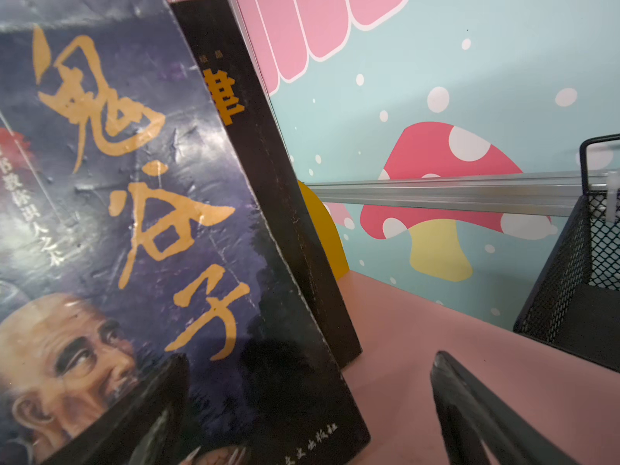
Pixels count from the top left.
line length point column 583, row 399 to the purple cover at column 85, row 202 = 211 millimeters
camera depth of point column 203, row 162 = 102 millimeters
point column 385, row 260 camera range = 529 millimeters
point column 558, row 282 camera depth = 187 millimeters
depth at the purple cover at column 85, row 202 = 90 millimeters
